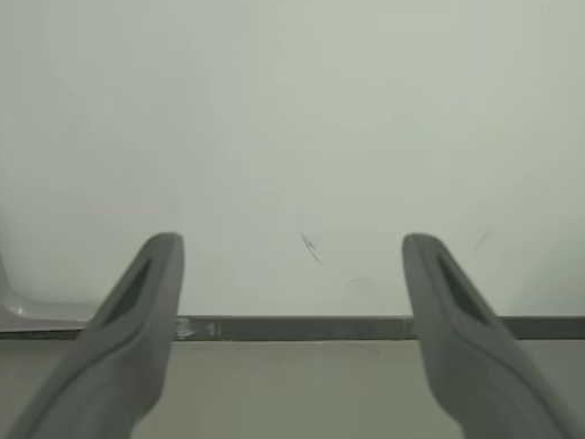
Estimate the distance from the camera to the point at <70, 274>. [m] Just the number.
0.856

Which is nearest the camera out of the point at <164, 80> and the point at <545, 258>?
point at <164, 80>

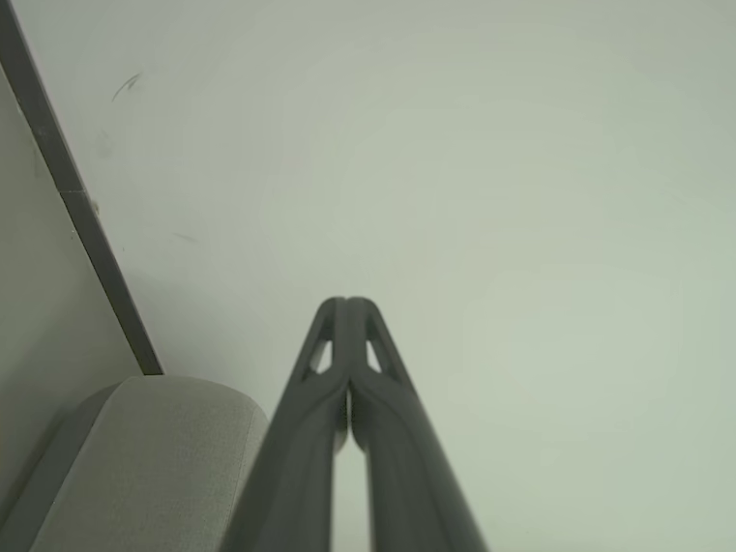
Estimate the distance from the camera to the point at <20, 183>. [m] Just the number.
0.696

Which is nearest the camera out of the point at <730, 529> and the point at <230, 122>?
point at <230, 122>

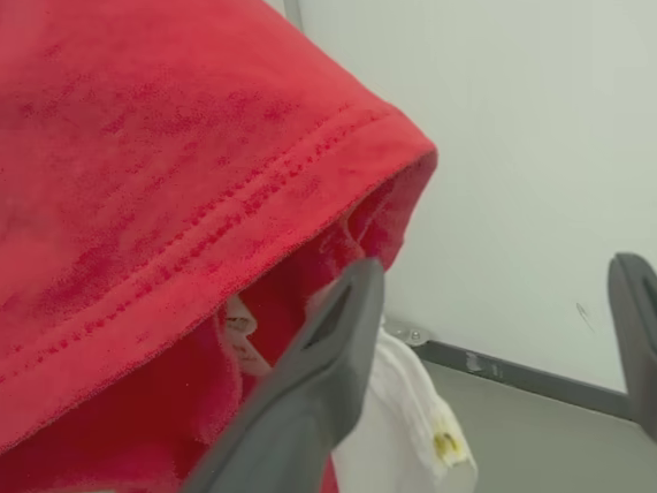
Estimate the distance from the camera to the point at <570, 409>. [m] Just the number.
0.855

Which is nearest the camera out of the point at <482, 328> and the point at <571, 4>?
point at <571, 4>

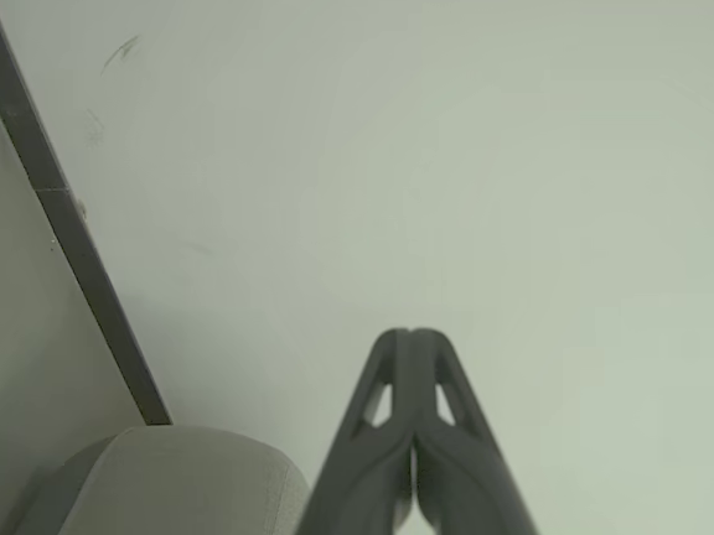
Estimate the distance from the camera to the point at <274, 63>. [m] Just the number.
0.687

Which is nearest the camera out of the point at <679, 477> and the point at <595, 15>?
point at <595, 15>

